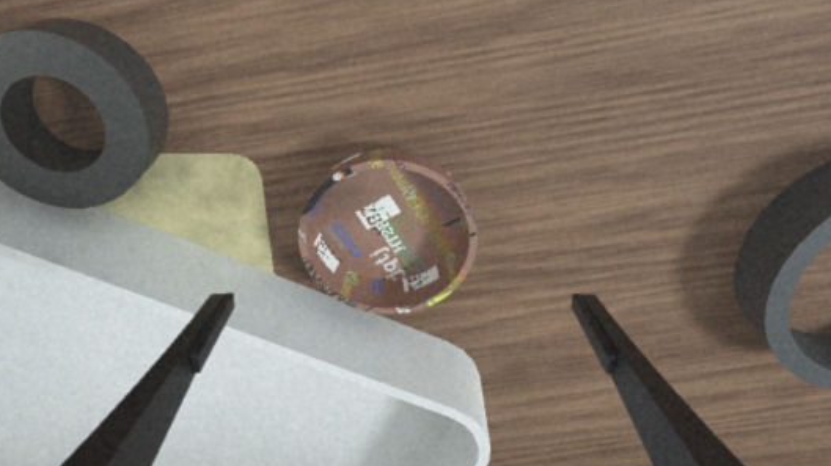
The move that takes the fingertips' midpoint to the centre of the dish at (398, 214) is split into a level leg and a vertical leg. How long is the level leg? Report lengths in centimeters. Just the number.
0.9

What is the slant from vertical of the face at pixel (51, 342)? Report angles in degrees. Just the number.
90

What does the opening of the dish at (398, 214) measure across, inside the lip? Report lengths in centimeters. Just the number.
5.7

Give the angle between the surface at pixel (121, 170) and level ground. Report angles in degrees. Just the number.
0

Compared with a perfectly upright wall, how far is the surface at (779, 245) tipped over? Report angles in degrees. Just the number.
0

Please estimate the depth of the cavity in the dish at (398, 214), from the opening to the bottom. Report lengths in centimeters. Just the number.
1.5

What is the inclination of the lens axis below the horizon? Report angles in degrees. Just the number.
60

